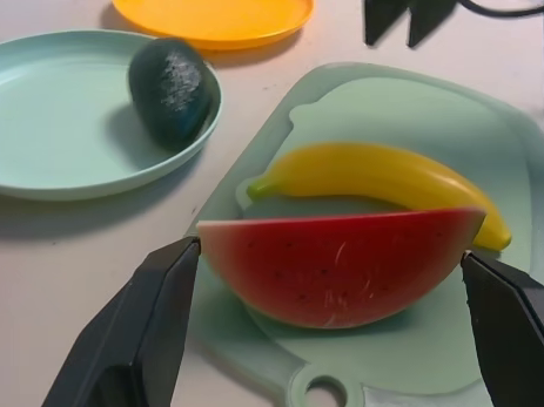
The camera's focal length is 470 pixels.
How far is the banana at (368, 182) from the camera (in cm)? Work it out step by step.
Real size ≈ 14.4 cm
Opposite edges: (273, 163), (497, 209)
Size in pixels = √((497 − 273)² + (209 − 163)²) = 229 px
Depth = focal length × real size / size in pixels = 470 × 14.4 / 229 = 29.6 cm
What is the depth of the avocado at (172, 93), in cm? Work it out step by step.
Real size ≈ 5.3 cm
Opposite edges: (131, 96), (208, 92)
Size in pixels = √((208 − 131)² + (96 − 92)²) = 77 px
Depth = focal length × real size / size in pixels = 470 × 5.3 / 77 = 32.4 cm
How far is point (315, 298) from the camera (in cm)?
21.9
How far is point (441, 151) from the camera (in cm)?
36.1
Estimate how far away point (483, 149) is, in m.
0.37
